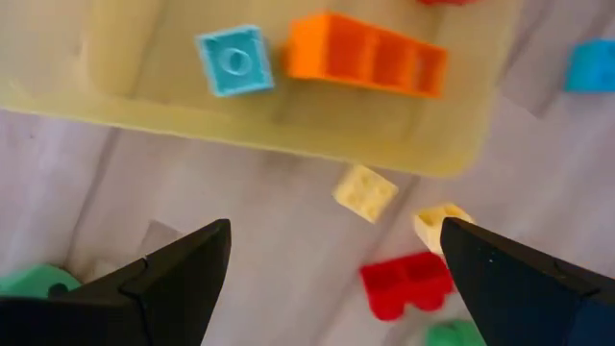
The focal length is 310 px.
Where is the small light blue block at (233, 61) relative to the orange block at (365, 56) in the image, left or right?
left

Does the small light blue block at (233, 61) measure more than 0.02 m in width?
yep

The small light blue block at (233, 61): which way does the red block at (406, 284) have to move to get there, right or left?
left

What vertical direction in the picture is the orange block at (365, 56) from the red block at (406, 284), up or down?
up

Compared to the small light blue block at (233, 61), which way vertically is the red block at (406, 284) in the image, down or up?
down

